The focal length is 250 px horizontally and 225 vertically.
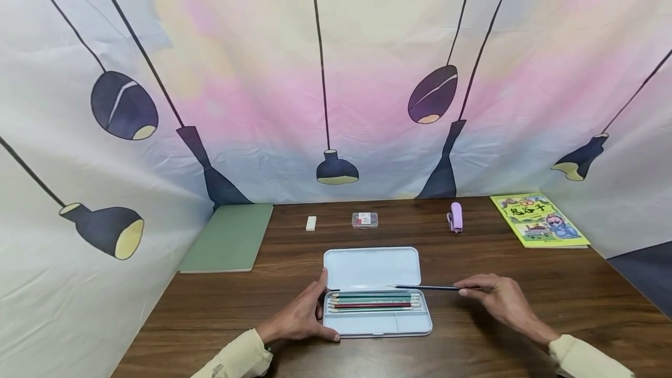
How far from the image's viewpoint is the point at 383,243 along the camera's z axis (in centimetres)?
62.6

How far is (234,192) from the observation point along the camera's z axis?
0.709 metres

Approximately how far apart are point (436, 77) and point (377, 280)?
45.6cm

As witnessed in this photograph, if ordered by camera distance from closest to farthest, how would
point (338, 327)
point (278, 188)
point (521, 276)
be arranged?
point (338, 327), point (521, 276), point (278, 188)

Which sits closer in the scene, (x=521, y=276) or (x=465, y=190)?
(x=521, y=276)

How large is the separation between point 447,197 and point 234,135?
0.635m

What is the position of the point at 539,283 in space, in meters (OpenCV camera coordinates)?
(0.402, 0.217, 0.508)

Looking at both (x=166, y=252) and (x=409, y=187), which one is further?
(x=409, y=187)

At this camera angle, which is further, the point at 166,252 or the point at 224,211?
the point at 224,211

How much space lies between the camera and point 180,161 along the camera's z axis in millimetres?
576

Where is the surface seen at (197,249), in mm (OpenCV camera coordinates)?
(-373, 173, 629)

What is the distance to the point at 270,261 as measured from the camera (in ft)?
1.978

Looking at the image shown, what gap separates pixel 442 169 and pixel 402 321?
431 millimetres

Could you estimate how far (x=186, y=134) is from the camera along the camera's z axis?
0.544 metres

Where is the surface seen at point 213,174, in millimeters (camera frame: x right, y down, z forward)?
(-342, -40, 646)

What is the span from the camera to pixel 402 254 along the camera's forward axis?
52.8cm

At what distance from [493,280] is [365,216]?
33.8 cm

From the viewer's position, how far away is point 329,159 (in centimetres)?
60.1

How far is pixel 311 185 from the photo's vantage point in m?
0.694

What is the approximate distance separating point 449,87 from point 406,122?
10.7 centimetres

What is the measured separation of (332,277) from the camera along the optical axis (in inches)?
20.62

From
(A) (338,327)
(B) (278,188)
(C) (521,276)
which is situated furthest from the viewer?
(B) (278,188)

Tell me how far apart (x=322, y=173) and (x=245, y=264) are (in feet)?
1.016
